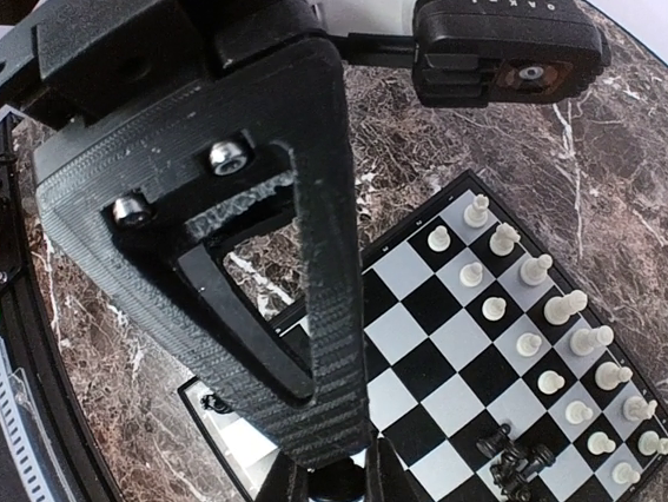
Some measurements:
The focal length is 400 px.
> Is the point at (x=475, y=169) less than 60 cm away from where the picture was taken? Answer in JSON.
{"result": true}
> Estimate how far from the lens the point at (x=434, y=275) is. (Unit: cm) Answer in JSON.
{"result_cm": 27.7}
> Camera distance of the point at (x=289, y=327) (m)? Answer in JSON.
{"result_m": 0.281}
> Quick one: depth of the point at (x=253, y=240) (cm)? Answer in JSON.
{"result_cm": 32.6}
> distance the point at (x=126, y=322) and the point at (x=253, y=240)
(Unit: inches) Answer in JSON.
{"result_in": 5.4}
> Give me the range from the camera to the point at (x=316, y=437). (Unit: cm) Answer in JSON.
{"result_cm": 7.8}
